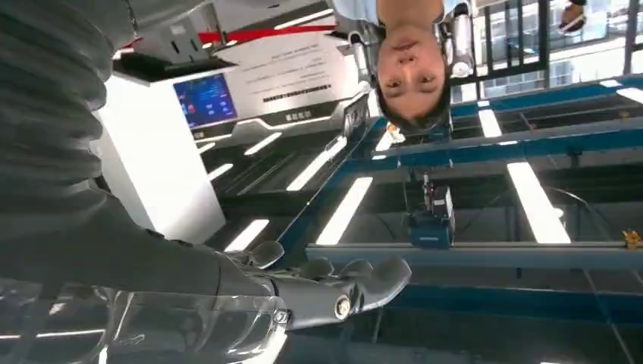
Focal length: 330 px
Can you tell how far the surface at column 557, row 256 is from the camera in feet? Just the number.
6.7
depth from camera for the surface at column 596, row 260
Use feet. Just the number.
6.4
Would you say the surface at column 502, row 258 sits under 10 ft away from the camera?
Yes.
What is the direct line distance between the surface at column 596, row 260 and the surface at column 512, row 257 in feet? Just the number.
1.4
Judging from the image, how far is the surface at column 502, row 258 from the surface at column 308, row 91 in feet? Just the number.
20.1
Determine whether the surface at column 512, row 257 or the surface at column 308, row 91 is closer to the camera.
surface at column 512, row 257
Along the viewing direction, how far away is the surface at column 290, row 95 in feet? Just the number.
25.2
Distance of the surface at column 455, row 294 from camera < 20 ft?
Yes.
